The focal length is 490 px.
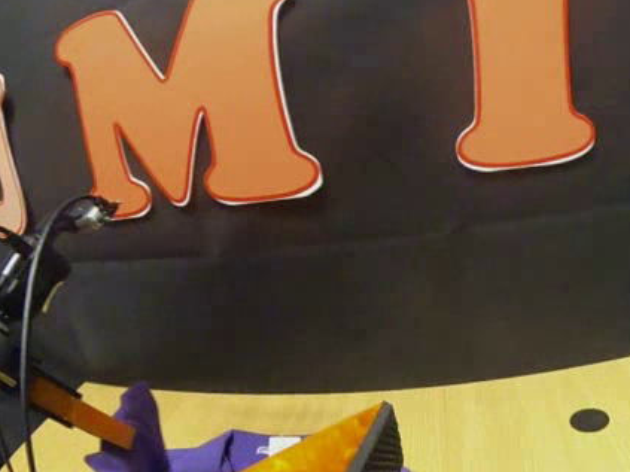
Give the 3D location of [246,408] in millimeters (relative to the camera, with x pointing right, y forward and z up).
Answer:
(-136, 762, -321)

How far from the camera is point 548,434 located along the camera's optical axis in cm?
52.7

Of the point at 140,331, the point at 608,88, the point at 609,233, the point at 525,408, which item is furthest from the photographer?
the point at 140,331

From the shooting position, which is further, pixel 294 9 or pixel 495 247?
pixel 495 247

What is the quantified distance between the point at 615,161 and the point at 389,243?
0.979 ft

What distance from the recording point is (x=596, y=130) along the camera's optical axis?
0.458m

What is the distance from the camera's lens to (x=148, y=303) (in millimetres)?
717

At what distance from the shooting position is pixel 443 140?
19.85 inches

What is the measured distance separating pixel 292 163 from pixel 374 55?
163 millimetres

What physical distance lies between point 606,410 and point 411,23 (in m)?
0.614

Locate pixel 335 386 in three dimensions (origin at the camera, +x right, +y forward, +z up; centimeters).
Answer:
(1.9, 74.5, -27.2)

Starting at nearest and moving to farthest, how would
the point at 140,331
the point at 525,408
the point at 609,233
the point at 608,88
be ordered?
1. the point at 608,88
2. the point at 609,233
3. the point at 525,408
4. the point at 140,331

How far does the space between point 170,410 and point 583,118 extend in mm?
828

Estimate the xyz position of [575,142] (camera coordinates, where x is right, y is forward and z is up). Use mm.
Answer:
(287, 470, 122)

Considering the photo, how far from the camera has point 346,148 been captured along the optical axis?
0.530 meters

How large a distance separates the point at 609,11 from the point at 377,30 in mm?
258

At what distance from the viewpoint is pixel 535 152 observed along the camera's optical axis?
1.598 feet

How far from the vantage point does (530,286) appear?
0.579m

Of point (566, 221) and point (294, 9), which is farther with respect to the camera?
point (566, 221)

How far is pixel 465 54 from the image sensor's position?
0.453 metres

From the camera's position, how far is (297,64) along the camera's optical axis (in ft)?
1.624

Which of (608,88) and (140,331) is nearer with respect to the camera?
(608,88)

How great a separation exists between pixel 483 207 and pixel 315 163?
20.6 cm
